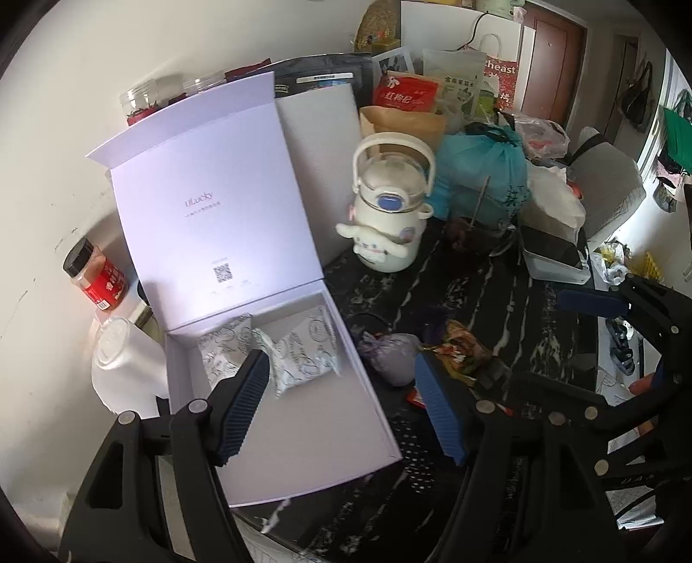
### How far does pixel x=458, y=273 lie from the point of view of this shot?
It's 15.3 in away.

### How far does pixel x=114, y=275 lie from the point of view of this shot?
It's 11.3 in away.

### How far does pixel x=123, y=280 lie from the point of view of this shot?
It's 12.1 in away.

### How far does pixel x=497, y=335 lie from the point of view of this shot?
It's 13.0 in away.

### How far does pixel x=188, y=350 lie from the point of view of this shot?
It's 12.9 in away.

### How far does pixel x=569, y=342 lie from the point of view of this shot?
It's 12.1 in away.

